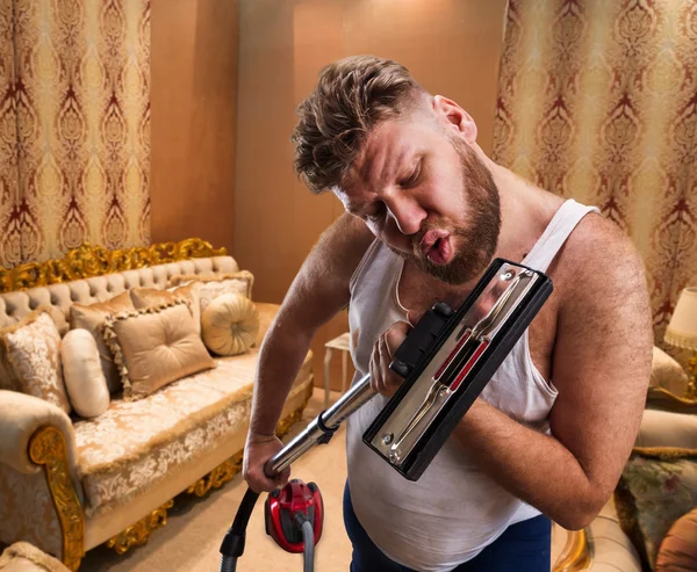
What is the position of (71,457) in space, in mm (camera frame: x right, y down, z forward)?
(-936, 581, 1958)

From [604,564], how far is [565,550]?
0.09m

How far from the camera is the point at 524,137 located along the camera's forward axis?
358 centimetres

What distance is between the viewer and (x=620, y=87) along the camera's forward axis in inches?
132

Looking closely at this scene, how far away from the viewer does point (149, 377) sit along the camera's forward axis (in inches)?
103

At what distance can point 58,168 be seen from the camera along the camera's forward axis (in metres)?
2.91

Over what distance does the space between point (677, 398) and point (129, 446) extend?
73.5 inches

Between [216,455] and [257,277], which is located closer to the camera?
[216,455]

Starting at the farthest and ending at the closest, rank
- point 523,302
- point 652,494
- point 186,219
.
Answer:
point 186,219, point 652,494, point 523,302

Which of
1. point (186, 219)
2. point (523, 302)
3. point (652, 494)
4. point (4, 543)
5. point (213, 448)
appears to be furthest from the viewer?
point (186, 219)

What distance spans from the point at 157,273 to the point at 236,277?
47 cm

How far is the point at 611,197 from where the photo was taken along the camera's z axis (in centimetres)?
346

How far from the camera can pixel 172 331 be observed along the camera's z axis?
2812 millimetres

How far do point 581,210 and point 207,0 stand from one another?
3.79 metres

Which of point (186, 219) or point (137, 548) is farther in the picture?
point (186, 219)

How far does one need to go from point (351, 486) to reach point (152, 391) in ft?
6.02

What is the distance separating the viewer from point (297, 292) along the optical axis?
1071 mm

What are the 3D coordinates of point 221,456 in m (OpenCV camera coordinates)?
(-0.59, 0.79, 2.69)

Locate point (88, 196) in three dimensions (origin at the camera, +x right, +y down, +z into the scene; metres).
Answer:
(-1.39, -0.48, 3.11)

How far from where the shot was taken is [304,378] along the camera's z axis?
11.5 ft

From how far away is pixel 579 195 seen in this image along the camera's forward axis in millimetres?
3533

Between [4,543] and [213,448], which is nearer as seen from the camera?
[4,543]

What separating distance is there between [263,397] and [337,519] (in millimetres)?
1698
